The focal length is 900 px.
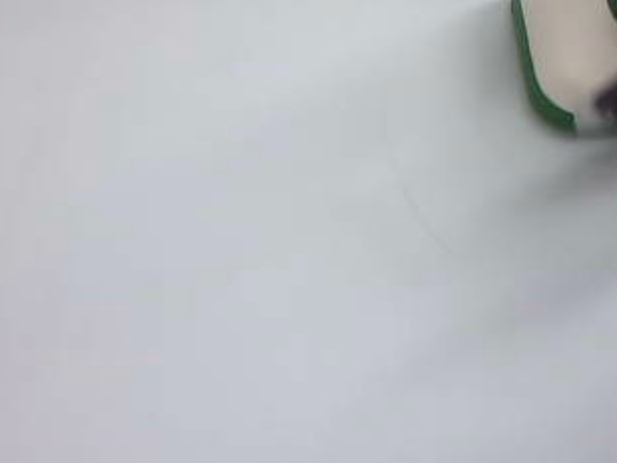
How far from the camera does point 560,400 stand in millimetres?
358

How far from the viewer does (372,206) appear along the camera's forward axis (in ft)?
1.28

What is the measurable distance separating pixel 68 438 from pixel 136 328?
4.5 cm

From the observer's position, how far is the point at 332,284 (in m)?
0.38

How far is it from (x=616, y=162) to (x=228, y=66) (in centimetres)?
18.2

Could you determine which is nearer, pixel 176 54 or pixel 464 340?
pixel 464 340

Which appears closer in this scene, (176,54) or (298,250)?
(298,250)

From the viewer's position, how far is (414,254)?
38.1cm

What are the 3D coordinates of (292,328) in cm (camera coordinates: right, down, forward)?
(-0.6, 3.8, 36.8)

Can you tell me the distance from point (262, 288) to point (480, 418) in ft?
0.33

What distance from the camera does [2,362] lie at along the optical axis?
1.186 feet

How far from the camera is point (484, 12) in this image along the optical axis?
0.43m

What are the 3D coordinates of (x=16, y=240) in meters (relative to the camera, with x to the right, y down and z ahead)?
(-0.113, 0.003, 0.380)

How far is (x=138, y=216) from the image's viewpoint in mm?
385

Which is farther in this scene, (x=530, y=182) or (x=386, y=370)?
(x=530, y=182)

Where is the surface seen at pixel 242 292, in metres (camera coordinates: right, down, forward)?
(-0.026, 0.024, 0.374)

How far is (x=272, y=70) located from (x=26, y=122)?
105mm

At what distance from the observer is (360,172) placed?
1.297 feet

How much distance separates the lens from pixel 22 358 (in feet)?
1.19

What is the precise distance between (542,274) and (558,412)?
5.8cm

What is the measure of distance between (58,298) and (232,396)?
7.8 cm
